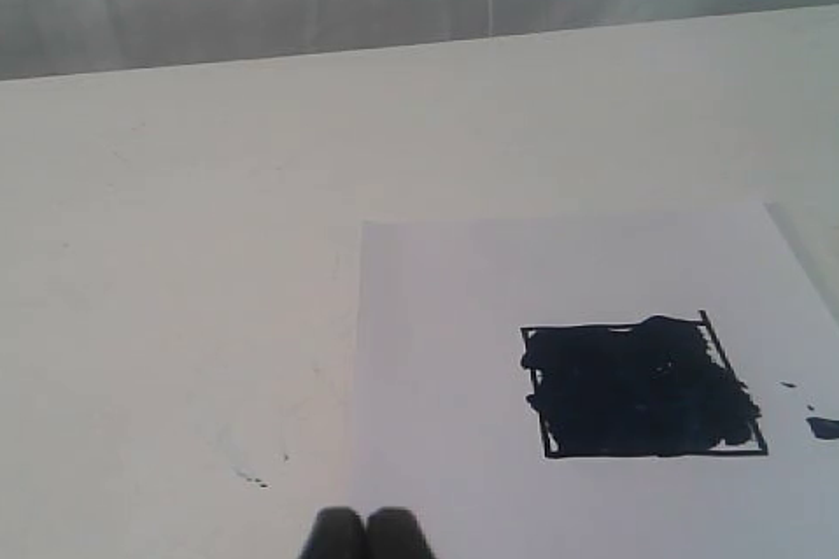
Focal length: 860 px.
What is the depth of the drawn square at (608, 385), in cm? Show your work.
Physical span ~ 8.4 cm
Edges: (533, 387), (742, 383)
Apparent span = sqrt((742 - 533)**2 + (387 - 383)**2) = 209 px
Distance from the camera = focal length * physical span / apparent span = 860 * 8.4 / 209 = 34.6 cm
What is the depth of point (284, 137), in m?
0.577
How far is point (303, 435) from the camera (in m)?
0.353
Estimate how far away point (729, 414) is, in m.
0.344
